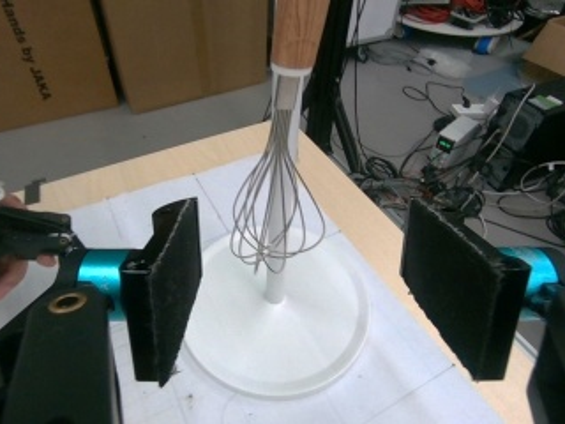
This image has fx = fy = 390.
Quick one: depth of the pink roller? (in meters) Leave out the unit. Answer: pink roller not found
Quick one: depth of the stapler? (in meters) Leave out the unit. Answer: stapler not visible
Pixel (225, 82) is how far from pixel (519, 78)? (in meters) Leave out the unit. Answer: 1.63
